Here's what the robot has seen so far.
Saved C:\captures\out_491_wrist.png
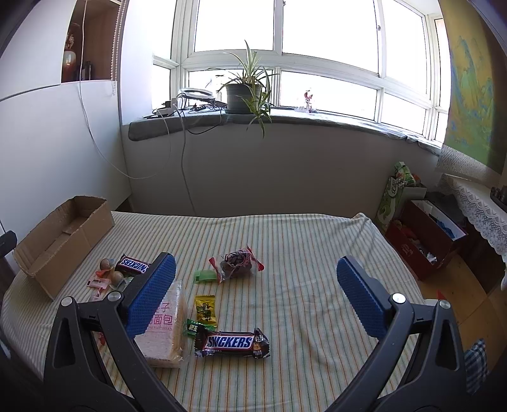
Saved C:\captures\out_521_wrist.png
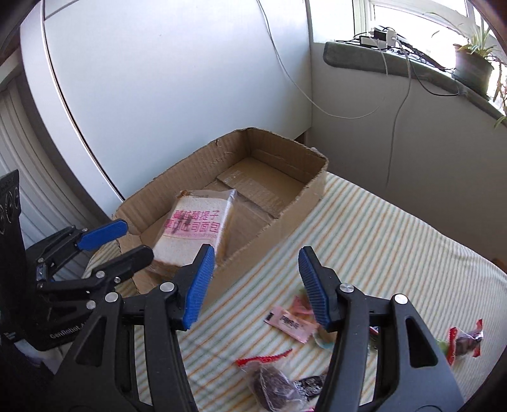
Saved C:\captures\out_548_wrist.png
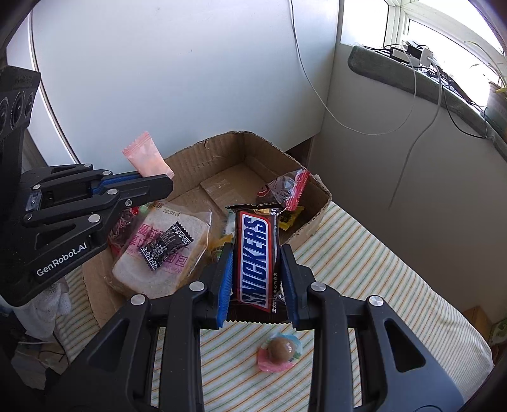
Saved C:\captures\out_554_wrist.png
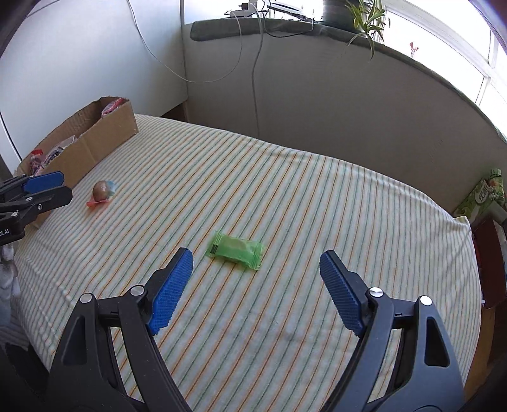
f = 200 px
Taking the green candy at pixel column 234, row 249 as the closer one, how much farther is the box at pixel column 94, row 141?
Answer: ~1.9 inches
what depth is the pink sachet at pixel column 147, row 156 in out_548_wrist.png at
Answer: ~4.6 inches
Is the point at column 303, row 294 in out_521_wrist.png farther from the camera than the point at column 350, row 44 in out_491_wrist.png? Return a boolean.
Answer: false
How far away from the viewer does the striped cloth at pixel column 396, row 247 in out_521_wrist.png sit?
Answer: ~7.7 inches
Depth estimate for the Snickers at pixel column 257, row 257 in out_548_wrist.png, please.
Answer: ~4.1 inches
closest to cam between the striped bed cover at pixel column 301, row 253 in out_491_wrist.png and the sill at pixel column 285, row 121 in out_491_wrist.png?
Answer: the striped bed cover
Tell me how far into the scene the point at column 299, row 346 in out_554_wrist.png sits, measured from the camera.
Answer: ~4.4 inches
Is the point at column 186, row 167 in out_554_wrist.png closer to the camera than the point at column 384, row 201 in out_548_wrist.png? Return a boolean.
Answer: true
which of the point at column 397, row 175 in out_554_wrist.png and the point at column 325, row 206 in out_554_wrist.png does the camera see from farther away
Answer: the point at column 397, row 175 in out_554_wrist.png
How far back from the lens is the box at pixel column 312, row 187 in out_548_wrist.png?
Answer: ~7.9 inches
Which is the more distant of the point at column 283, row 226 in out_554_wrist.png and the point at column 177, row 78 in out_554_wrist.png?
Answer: the point at column 177, row 78 in out_554_wrist.png
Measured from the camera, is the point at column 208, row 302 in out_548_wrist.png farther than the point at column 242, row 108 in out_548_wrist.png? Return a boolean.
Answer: false
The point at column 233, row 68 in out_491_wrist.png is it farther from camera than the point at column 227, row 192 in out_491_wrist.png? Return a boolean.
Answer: true
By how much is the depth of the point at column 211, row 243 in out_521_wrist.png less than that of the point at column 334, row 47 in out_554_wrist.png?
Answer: 6.2 inches
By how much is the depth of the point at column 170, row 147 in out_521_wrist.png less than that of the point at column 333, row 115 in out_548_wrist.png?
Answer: 8.0 inches
